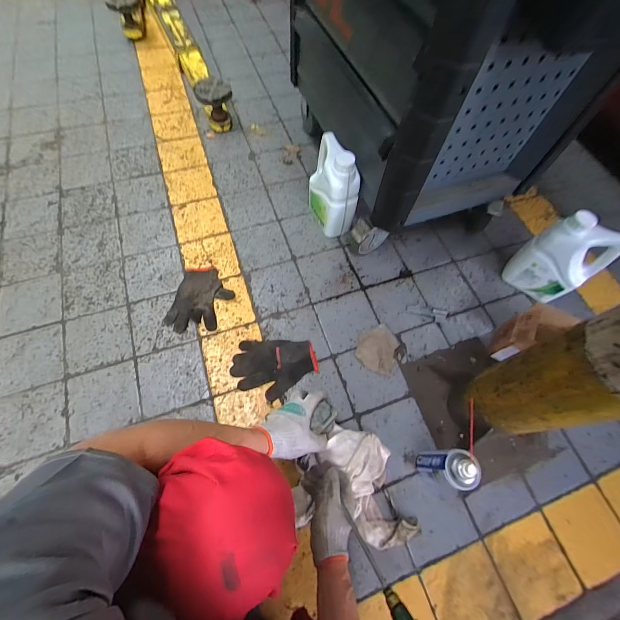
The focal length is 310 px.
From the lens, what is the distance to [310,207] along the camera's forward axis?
0.97m

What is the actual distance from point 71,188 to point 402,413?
1168 mm

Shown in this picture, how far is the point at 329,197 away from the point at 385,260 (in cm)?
26.0

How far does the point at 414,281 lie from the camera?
899 mm

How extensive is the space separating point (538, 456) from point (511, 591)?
26.5 centimetres

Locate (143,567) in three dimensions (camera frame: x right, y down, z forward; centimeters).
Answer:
(-13.7, 21.3, 25.3)

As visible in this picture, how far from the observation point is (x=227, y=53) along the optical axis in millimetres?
1358

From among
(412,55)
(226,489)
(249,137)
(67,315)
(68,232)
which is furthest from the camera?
(249,137)

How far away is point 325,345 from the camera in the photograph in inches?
31.24

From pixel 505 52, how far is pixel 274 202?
652 millimetres

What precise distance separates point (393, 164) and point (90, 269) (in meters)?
0.82

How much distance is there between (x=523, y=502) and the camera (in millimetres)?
652

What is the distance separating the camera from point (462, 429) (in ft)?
2.27

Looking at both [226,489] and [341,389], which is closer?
[226,489]

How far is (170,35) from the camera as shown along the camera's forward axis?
1.22 meters

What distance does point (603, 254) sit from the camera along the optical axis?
703 millimetres

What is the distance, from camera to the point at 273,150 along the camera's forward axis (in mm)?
1097

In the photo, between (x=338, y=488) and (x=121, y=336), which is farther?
(x=121, y=336)

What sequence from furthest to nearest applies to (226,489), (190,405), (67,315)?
(67,315) → (190,405) → (226,489)

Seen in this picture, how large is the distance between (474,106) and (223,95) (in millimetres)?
795

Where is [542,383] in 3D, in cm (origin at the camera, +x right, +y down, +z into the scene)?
(34.9, 11.0, 45.9)

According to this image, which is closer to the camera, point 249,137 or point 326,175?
point 326,175

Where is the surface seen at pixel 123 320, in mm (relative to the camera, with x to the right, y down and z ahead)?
(-475, 27, 779)
